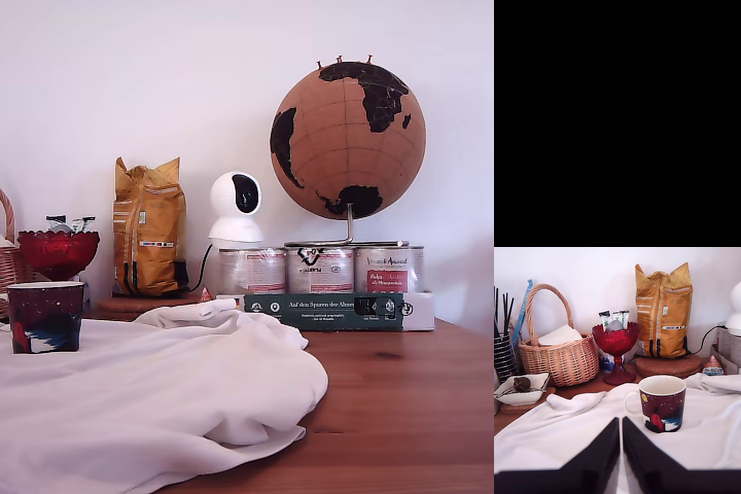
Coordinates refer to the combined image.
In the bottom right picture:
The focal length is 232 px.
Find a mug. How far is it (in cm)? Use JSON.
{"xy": [663, 404], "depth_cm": 38.4}
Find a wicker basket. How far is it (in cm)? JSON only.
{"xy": [559, 357], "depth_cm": 58.2}
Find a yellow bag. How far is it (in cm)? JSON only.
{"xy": [663, 311], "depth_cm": 62.0}
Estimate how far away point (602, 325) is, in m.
0.65
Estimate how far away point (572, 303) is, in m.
0.73
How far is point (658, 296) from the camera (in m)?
0.62
